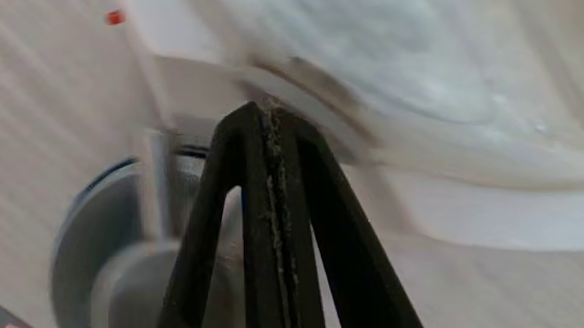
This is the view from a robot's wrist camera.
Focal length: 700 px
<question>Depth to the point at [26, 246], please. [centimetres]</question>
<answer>34.7 cm</answer>
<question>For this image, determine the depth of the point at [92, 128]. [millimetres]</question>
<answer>353 mm</answer>
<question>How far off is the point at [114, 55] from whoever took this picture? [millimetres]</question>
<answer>356 mm</answer>
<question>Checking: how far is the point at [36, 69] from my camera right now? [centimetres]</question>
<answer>35.2 cm</answer>
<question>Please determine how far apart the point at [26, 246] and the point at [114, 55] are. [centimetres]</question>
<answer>10.8 cm</answer>
